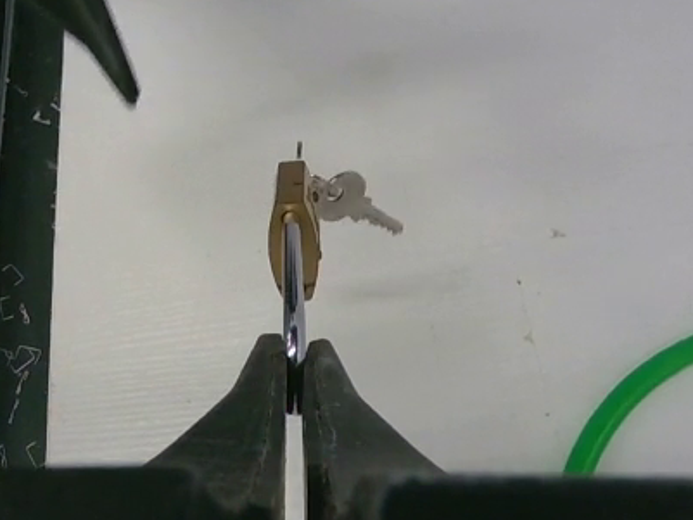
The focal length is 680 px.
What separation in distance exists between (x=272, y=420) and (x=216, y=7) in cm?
38.4

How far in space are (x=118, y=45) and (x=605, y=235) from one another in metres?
0.276

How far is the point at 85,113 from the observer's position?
0.393m

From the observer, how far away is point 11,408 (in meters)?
0.333

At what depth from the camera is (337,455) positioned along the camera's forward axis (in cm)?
8.3

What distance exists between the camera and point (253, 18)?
0.422m

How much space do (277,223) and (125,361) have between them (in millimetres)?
191

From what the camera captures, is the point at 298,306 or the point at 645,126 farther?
the point at 645,126

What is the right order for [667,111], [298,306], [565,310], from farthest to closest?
[667,111], [565,310], [298,306]

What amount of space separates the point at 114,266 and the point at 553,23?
0.299m

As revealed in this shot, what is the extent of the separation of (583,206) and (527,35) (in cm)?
11.9

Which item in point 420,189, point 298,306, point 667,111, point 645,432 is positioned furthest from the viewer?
point 667,111

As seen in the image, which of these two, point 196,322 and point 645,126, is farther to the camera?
point 645,126

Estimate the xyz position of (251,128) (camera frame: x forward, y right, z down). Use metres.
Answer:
(0.387, -0.055, -0.075)

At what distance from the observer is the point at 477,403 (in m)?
0.323

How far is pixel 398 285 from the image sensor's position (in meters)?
0.348

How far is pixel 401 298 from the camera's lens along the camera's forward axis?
0.345m

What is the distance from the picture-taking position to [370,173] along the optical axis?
0.375m

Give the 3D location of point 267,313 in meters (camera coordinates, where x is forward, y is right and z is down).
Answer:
(0.340, -0.040, 0.027)

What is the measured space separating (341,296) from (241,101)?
0.445ft

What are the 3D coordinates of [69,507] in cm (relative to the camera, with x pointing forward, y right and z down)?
(3.2, -1.4, 1.2)

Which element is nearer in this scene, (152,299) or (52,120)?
(152,299)

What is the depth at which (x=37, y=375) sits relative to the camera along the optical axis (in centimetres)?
34.0
